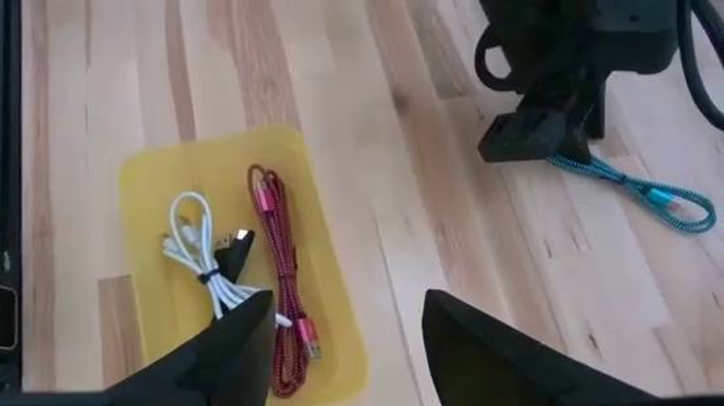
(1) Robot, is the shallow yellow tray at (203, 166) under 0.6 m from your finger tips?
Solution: yes
